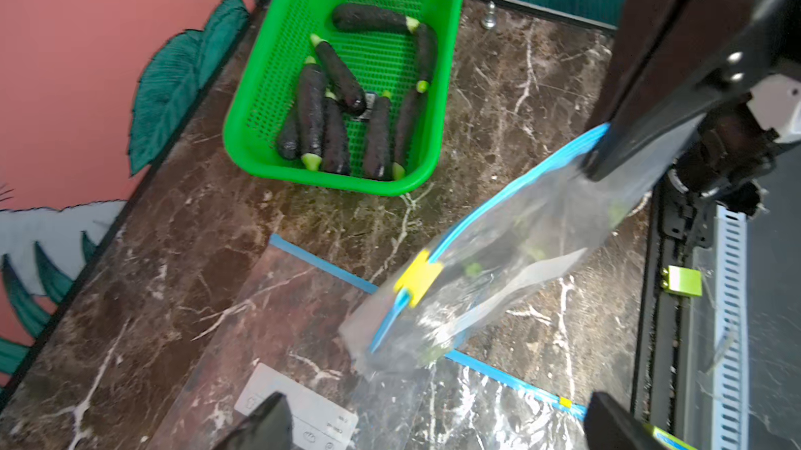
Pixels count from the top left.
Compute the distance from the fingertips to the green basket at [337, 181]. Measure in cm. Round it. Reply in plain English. The fingertips are 33 centimetres from the green basket at [337, 181].
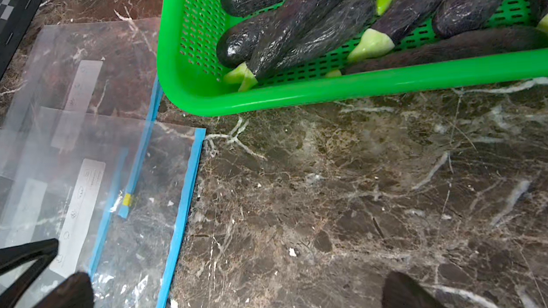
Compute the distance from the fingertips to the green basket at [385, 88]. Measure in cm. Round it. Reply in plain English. The fingertips are 16 centimetres from the green basket at [385, 88].
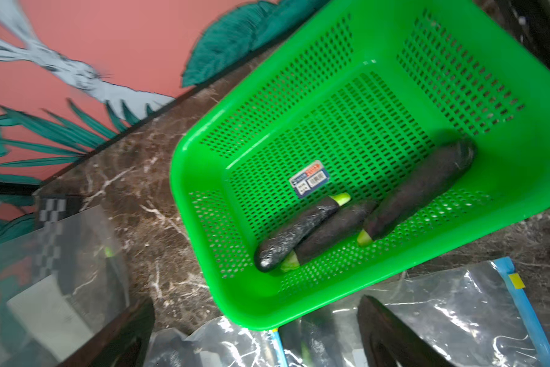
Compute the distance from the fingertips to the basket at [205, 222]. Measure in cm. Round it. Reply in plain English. The fingertips are 22 centimetres from the basket.
